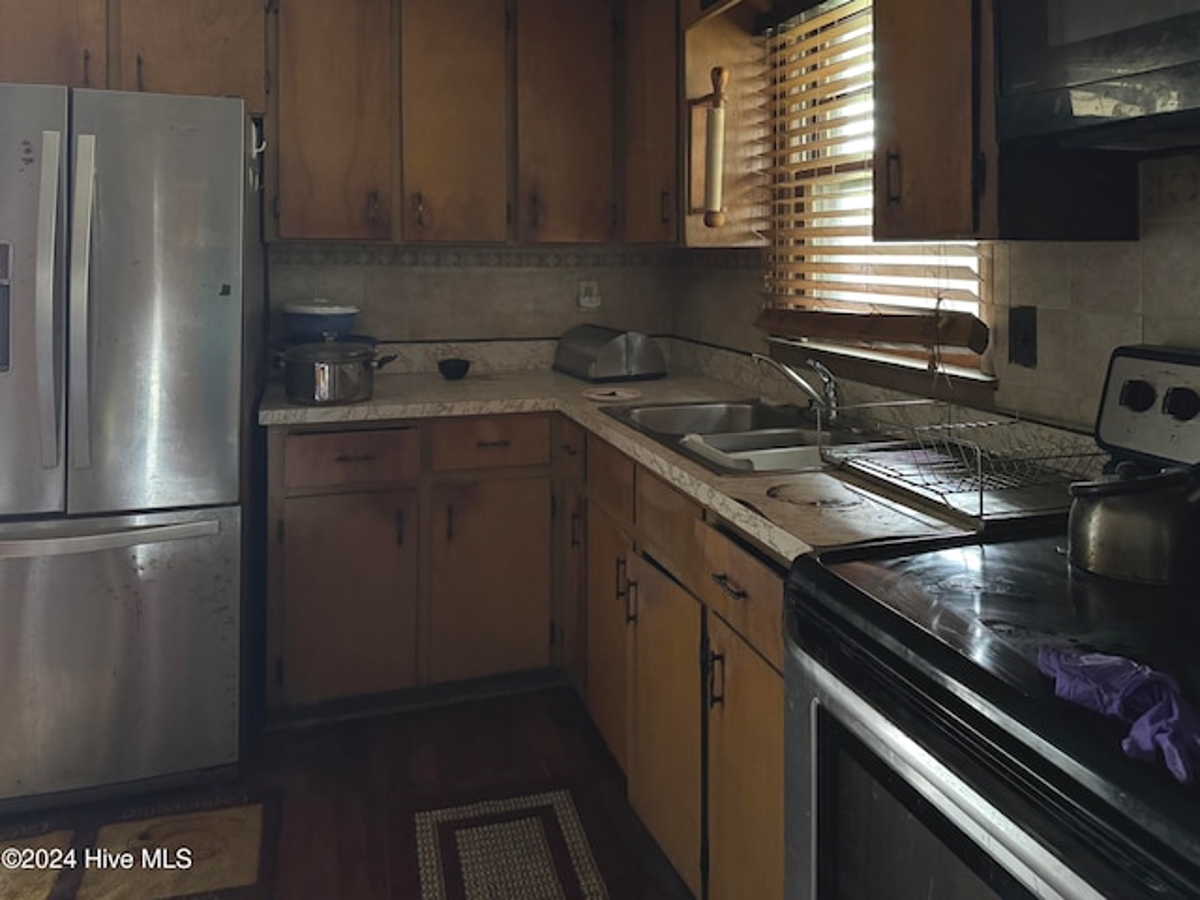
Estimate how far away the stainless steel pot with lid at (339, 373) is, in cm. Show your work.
Opposite edges: (282, 363), (396, 356)
Real size: about 32.3 cm
Size in the image = sqrt((396 - 282)^2 + (363 - 356)^2) = 114 px
Focal length: about 950 px
Depth = focal length * real size / size in the image = 950 * 32.3 / 114 = 269.2 cm
